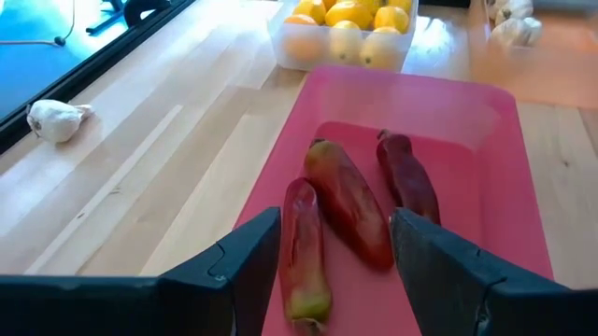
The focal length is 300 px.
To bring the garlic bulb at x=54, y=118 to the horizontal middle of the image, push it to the right.
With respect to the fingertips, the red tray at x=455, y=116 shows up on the right side of the frame.
